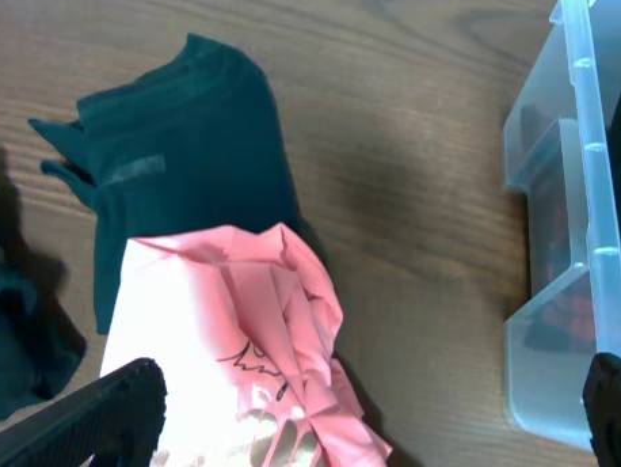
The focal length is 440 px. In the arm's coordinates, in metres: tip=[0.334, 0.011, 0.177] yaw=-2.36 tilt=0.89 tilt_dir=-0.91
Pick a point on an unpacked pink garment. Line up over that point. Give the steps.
Unpacked pink garment: pixel (228, 310)
Going straight down, the gripper lands at: (321, 404)
Error right in the image ≈ -0.048 m
Error up in the image ≈ 0.041 m
Image right, in the arm's axes = (cos(yaw), sin(yaw)) = (cos(-2.36), sin(-2.36)) = (-0.710, -0.704)
Image up, in the arm's axes = (-sin(yaw), cos(yaw)) = (0.704, -0.710)
Move = error right · image right + error up · image up = -0.048 · (-0.710, -0.704) + 0.041 · (0.704, -0.710) = (0.063, 0.005) m
Target = tip + move = (0.334, 0.011) + (0.063, 0.005) = (0.397, 0.016) m
Distance to move = √(0.063² + 0.005²) = 0.063 m
Lined up before the move (within 0.02 m)? 0.063 ≥ 0.02, so no
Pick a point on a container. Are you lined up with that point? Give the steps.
Container: pixel (613, 11)
Going straight down, the gripper lands at: (321, 404)
Error right in the image ≈ 0.148 m
Error up in the image ≈ 0.202 m
Image right, in the arm's axes = (cos(yaw), sin(yaw)) = (cos(-2.36), sin(-2.36)) = (-0.710, -0.704)
Image up, in the arm's axes = (-sin(yaw), cos(yaw)) = (0.704, -0.710)
Move = error right · image right + error up · image up = 0.148 · (-0.710, -0.704) + 0.202 · (0.704, -0.710) = (0.037, -0.248) m
Target = tip + move = (0.334, 0.011) + (0.037, -0.248) = (0.371, -0.237) m
Distance to move = √(0.037² + (-0.248)²) = 0.251 m
Lined up (within 0.02 m)? 0.251 ≥ 0.02, so no
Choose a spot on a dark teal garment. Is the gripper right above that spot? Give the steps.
Dark teal garment: pixel (176, 169)
Going straight down, the gripper lands at: (321, 404)
Error right in the image ≈ -0.097 m
Error up in the image ≈ 0.135 m
Image right, in the arm's axes = (cos(yaw), sin(yaw)) = (cos(-2.36), sin(-2.36)) = (-0.710, -0.704)
Image up, in the arm's axes = (-sin(yaw), cos(yaw)) = (0.704, -0.710)
Move = error right · image right + error up · image up = -0.097 · (-0.710, -0.704) + 0.135 · (0.704, -0.710) = (0.164, -0.028) m
Target = tip + move = (0.334, 0.011) + (0.164, -0.028) = (0.498, -0.017) m
Distance to move = √(0.164² + (-0.028)²) = 0.166 m
Lined up (within 0.02 m)? 0.166 ≥ 0.02, so no
